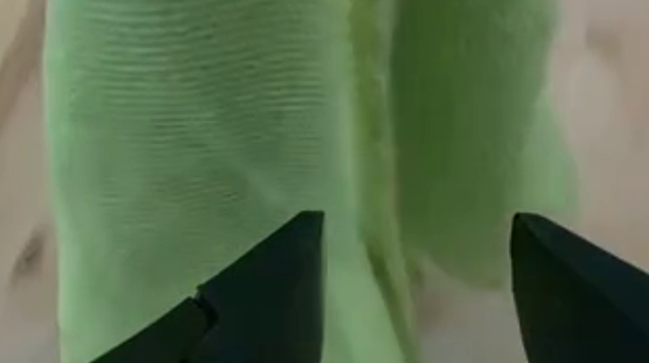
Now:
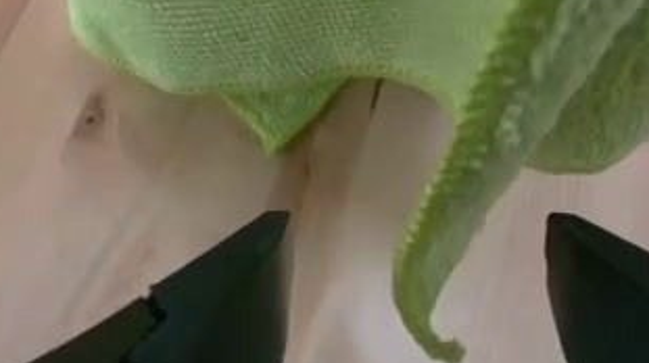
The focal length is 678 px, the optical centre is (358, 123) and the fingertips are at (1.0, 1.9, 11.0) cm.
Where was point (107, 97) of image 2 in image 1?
[45, 236]
